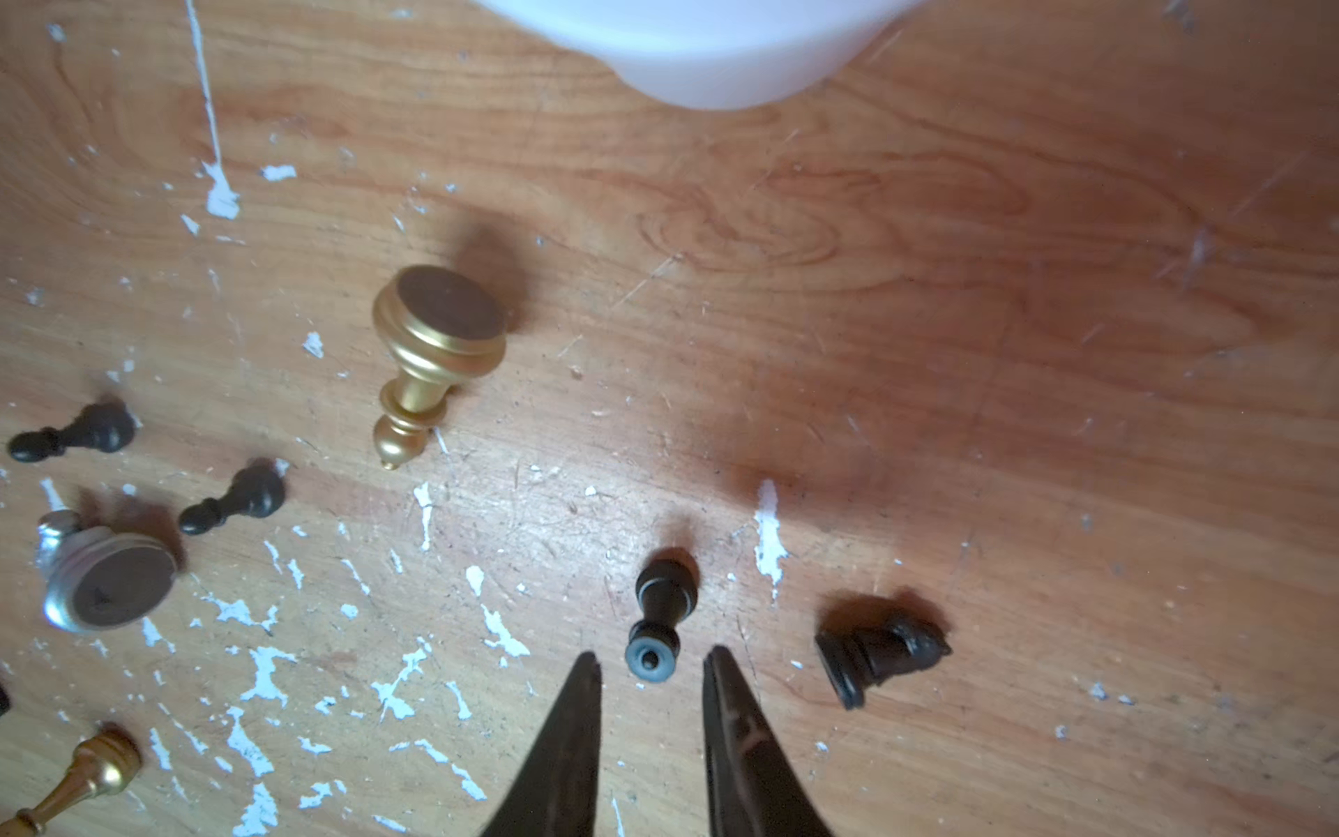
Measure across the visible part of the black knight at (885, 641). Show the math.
Actual size ≈ 2.8 cm
Edge pixels: (828, 675), (924, 620)
Size in the image = √((924 - 828)² + (675 - 620)²) = 111 px
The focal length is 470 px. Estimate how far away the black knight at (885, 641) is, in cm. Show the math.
Depth = focal length · actual size / size in the image = 470 · 2.8 / 111 = 11.9 cm
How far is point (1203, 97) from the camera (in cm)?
9.0
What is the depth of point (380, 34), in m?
0.114
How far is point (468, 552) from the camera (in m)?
0.147
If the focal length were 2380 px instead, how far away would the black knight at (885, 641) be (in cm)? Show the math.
Depth = focal length · actual size / size in the image = 2380 · 2.8 / 111 = 60.0 cm
